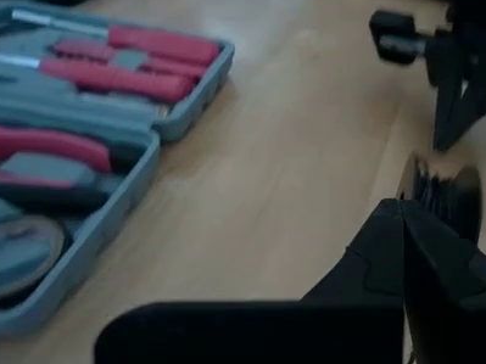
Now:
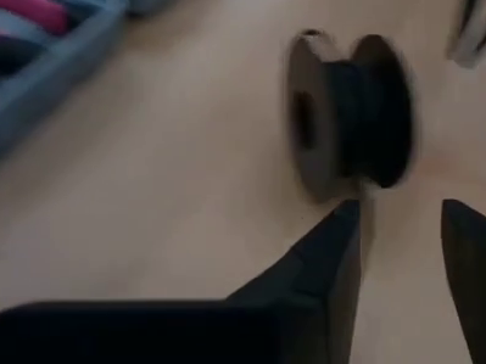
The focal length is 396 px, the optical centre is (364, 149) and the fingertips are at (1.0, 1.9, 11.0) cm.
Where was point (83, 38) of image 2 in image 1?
[133, 178]
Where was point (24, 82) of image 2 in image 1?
[93, 227]
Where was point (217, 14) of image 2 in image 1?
[235, 127]
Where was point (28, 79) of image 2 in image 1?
[95, 224]
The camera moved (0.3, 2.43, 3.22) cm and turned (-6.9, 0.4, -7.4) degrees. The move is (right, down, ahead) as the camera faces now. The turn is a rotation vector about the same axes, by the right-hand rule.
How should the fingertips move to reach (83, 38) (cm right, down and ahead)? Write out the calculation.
Match in image 1: (133, 178)
Lens distortion: small
Without the rotation = (133, 178) rotated by (6.9, -0.4, 7.4) degrees = (130, 100)
Parallax in y = 100 - 38 = 62 px
Pixels from centre = 100 - 149 = -49 px
Depth = (focal length * move down - pixels from centre * move ahead) / parallax = (396 * 2.43 - (-49) * 3.22) / 62 = (962.28 - (-157.78)) / 62 = 1120.06 / 62 = 18.1 cm
Right of the camera: about -13.0 cm
Down from the camera: about -5.2 cm
From the fingertips = (right, down, depth) - fingertips = (-13.0, -5.2, 18.1) - (1.0, 1.9, 11.0) = (-14.0, -7.1, 7.1) cm
Between the fingers? no
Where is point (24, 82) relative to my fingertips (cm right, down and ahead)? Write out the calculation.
Match in image 1: (93, 227)
Lens distortion: small
Without the rotation = (93, 227) rotated by (6.9, -0.4, 7.4) degrees = (87, 143)
Parallax in x = 87 - 24 = 63 px
Pixels from centre = 87 - 364 = -277 px
Depth = (focal length * move right - pixels from centre * move ahead) / parallax = (396 * 0.3 - (-277) * 3.22) / 63 = (118.8 - (-891.94)) / 63 = 1010.74 / 63 = 16.0 cm
Right of the camera: about -13.9 cm
Down from the camera: about -2.8 cm
From the fingertips = (right, down, depth) - fingertips = (-13.9, -2.8, 16.0) - (1.0, 1.9, 11.0) = (-14.9, -4.7, 5.0) cm
Between the fingers? no
